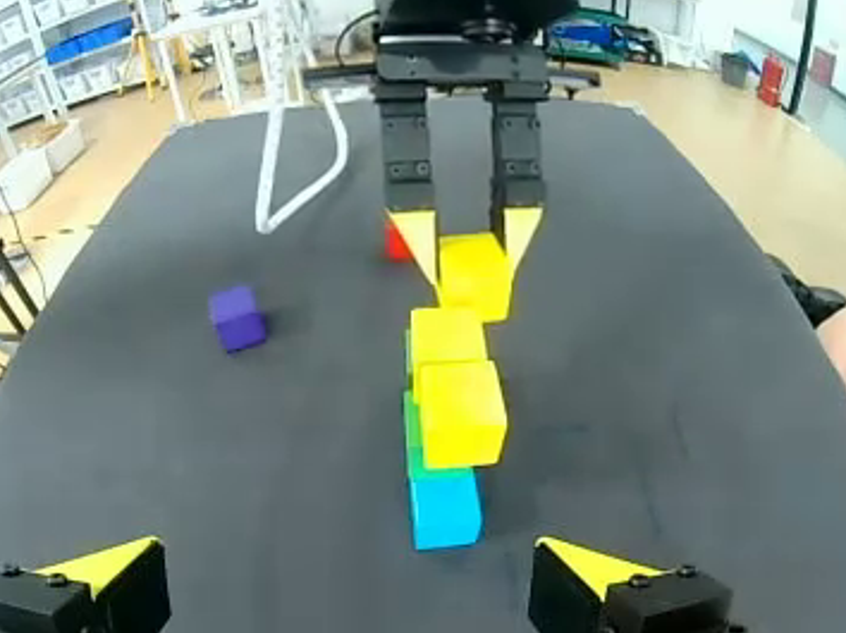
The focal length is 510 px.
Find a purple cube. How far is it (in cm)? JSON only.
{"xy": [233, 309], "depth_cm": 32.2}
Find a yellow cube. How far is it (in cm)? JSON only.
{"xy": [464, 404], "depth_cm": 18.4}
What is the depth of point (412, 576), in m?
0.228
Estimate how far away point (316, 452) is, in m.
0.279
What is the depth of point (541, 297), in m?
0.346
